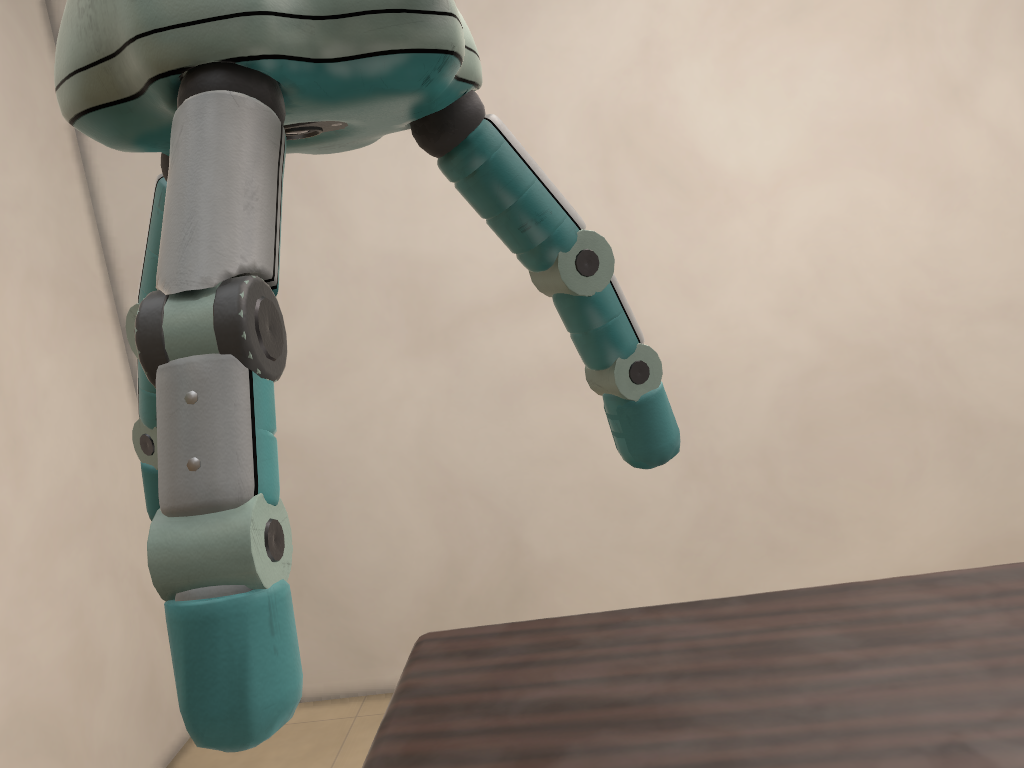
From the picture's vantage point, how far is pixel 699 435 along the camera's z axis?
1964mm

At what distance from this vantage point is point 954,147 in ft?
5.966

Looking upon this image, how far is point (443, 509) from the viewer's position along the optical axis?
2.045m

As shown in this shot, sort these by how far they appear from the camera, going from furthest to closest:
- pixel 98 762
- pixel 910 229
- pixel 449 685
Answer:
pixel 910 229 > pixel 98 762 > pixel 449 685

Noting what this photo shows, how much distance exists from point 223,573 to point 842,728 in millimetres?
365

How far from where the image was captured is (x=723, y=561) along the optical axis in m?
2.008

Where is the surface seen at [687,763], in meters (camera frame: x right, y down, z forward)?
(0.081, 0.176, 0.392)

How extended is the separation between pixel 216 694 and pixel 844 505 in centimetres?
202.6

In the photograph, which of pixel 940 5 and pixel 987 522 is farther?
pixel 987 522

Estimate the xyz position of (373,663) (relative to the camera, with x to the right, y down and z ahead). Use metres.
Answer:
(-0.348, 0.702, 2.125)

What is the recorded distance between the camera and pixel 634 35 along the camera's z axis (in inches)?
72.28

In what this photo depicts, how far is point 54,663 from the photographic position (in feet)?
5.376

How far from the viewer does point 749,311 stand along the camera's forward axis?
1910 millimetres

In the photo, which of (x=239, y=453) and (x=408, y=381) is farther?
(x=408, y=381)

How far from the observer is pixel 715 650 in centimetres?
49.1

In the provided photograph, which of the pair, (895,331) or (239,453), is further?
(895,331)

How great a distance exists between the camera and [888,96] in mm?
1813

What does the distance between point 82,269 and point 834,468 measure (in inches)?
69.97

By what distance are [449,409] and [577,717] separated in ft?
5.163

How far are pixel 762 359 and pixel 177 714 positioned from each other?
162.1 centimetres

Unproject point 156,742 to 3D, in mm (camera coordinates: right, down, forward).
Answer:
(-812, 819, 1934)

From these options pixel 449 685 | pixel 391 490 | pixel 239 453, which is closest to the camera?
pixel 239 453

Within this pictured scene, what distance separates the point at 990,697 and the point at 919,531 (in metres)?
1.721
